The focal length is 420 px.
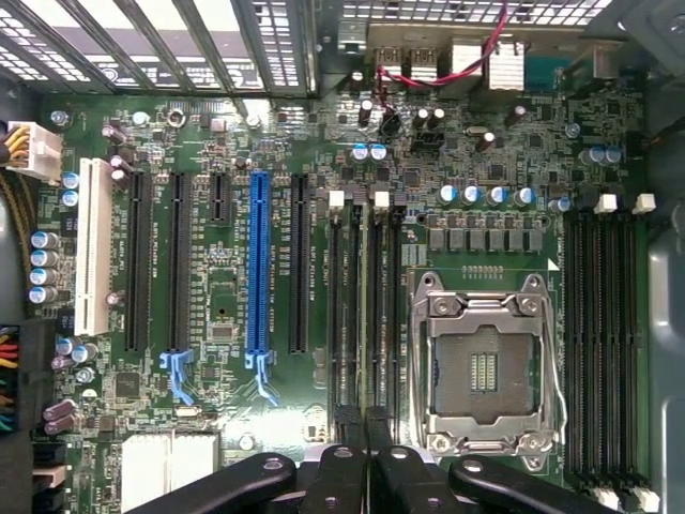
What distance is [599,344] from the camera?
22.3 cm

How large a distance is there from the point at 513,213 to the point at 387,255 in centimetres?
7.2

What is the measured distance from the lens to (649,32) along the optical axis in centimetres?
17.5

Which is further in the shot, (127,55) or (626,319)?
(626,319)

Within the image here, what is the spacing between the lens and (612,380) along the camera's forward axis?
0.727ft

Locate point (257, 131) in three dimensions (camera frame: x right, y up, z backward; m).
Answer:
(-0.045, 0.069, -0.223)

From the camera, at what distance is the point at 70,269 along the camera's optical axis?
216mm

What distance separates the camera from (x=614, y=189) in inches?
8.86

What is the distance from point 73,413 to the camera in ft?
0.700

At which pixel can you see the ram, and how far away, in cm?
(366, 311), 21.9 cm

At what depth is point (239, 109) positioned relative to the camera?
0.731 feet

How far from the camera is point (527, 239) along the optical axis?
22.1cm

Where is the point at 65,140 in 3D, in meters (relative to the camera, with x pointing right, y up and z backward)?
(-0.145, 0.064, -0.219)

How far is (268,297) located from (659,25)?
0.680 ft

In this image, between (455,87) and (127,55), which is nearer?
(127,55)

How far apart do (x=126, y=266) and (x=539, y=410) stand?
22.7 cm

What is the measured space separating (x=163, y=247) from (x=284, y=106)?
0.321 feet

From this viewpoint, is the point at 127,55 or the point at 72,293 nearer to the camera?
the point at 127,55
